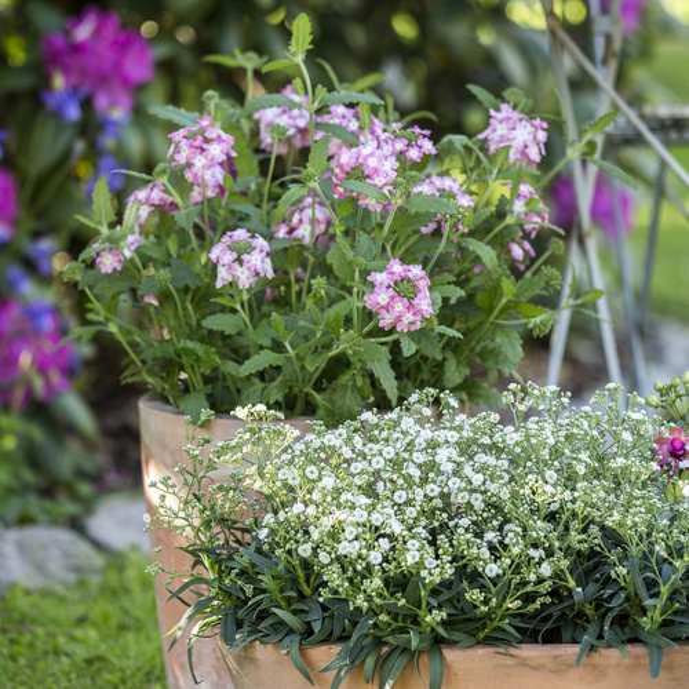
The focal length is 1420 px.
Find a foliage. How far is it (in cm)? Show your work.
Pixel: (325, 251)
Endpoints: (65, 276), (549, 230)
Apparent span = sqrt((549 - 65)^2 + (276 - 230)^2) = 486 px
Actual span: about 38.3 cm
Depth = focal length * actual span / apparent span = 1420 * 38.3 / 486 = 111.9 cm
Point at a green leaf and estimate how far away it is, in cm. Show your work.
Pixel: (350, 98)
Endpoints: (323, 98), (383, 102)
Apparent span = sqrt((383 - 323)^2 + (102 - 98)^2) = 60 px
Actual span: about 4.7 cm
Depth = focal length * actual span / apparent span = 1420 * 4.7 / 60 = 111.2 cm
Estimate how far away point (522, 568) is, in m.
0.942
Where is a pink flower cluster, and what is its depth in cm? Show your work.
Pixel: (99, 59)
Endpoints: (48, 33), (144, 83)
Apparent span = sqrt((144 - 48)^2 + (83 - 33)^2) = 108 px
Actual span: about 14.4 cm
Depth = focal length * actual span / apparent span = 1420 * 14.4 / 108 = 189.3 cm
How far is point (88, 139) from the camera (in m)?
2.009
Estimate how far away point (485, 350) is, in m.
1.149
